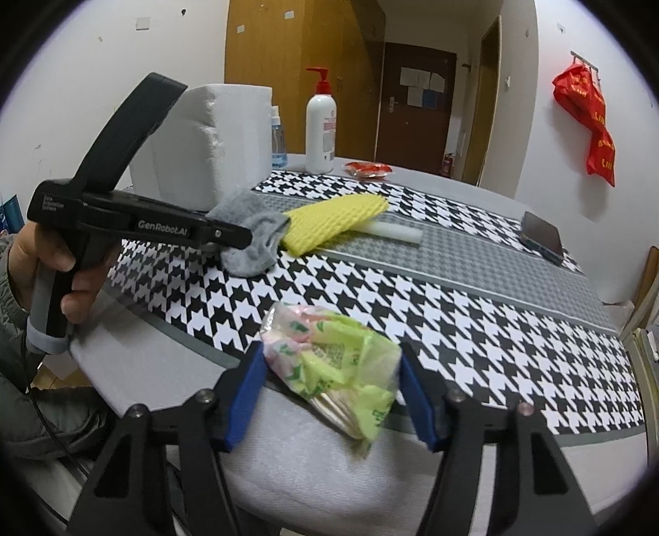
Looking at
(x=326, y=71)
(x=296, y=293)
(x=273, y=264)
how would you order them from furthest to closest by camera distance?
(x=326, y=71), (x=273, y=264), (x=296, y=293)

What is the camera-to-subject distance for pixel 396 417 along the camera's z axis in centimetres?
10.9

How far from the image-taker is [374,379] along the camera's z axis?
0.100 m

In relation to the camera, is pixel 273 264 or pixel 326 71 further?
pixel 326 71

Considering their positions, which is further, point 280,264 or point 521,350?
point 280,264

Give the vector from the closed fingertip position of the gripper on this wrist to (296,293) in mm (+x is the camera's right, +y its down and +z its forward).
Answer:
(-25, -27, 48)

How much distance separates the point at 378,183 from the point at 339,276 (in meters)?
0.257

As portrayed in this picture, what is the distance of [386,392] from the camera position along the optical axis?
0.323 feet

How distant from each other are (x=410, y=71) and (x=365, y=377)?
3.973 metres

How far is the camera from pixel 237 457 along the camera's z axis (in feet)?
0.290

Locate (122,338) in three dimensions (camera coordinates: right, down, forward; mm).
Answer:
(-146, 41, 130)

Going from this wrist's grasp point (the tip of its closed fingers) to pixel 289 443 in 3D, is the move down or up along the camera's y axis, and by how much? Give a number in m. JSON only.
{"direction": "down", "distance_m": 0.038}

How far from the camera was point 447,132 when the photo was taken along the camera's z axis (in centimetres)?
287.3

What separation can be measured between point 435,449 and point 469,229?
0.289m

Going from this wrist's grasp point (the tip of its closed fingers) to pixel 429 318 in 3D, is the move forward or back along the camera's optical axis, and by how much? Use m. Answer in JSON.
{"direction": "forward", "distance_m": 0.033}

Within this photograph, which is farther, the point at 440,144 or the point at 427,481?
the point at 440,144

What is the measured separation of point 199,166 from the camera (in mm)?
244

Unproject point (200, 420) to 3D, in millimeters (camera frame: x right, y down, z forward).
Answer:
(-40, 43, 61)

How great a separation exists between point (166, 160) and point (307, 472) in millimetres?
344

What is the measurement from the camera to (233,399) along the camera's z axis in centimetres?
7.5

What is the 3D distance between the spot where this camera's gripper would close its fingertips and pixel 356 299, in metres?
0.054

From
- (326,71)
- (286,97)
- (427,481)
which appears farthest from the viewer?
(286,97)

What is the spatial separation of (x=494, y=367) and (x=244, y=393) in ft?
0.474

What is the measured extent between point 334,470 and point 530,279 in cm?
25.6

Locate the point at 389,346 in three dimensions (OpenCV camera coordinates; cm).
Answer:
(2.6, 2.9, 10.5)

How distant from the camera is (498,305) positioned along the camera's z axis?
0.174 meters

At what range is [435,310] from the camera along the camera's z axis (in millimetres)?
169
